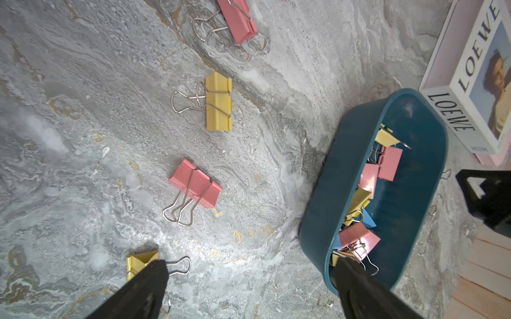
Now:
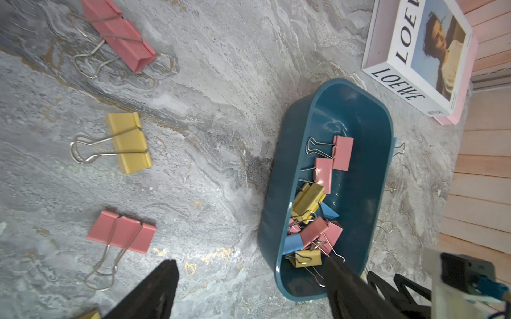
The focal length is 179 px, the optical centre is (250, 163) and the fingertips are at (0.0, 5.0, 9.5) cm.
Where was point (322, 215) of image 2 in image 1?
[362, 221]
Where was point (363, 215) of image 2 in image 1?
[401, 232]
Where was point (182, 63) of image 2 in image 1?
[273, 45]
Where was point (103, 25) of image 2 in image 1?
out of view
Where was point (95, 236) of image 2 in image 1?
[179, 180]
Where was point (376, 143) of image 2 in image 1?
[426, 161]
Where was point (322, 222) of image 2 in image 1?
[362, 227]
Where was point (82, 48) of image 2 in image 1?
[201, 13]
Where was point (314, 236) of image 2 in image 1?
[353, 239]
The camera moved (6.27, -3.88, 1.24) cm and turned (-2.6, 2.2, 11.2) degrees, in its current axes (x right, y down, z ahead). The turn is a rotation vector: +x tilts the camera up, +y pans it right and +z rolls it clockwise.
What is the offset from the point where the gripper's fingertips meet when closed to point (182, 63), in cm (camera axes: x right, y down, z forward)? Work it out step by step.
Match in image 1: (273, 45)
Lens distortion: small
Without the rotation = (273, 45) rotated by (2.6, -2.2, -11.2) degrees = (242, 32)
Shift in x = 242 − 182 = 60 px
Pixels from centre = 242 − 250 = -8 px
Depth = (focal length × move right − pixels from centre × move ahead) ÷ shift = (179 × 6.27 − (-8) × 1.24) ÷ 60 = (1122.33 − (-9.92)) ÷ 60 = 1132.25 ÷ 60 = 18.9 cm
Right of the camera ≈ -7.2 cm
Down from the camera ≈ -10.0 cm
Offset = (right, down, depth) − fingertips = (-7.2, -10.0, 18.9) − (0.0, 5.0, 9.5) = (-7.2, -15.0, 9.4) cm
Is that point where the fingertips would close? no
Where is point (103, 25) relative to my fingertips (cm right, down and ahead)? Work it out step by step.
Match in image 1: out of view, so can't triangulate
Estimated depth ≈ 14.3 cm
Right of the camera ≈ -11.7 cm
Down from the camera ≈ -10.3 cm
Offset = (right, down, depth) − fingertips = (-11.7, -10.3, 14.3) − (0.0, 5.0, 9.5) = (-11.7, -15.3, 4.8) cm
Is that point where the fingertips would close? no
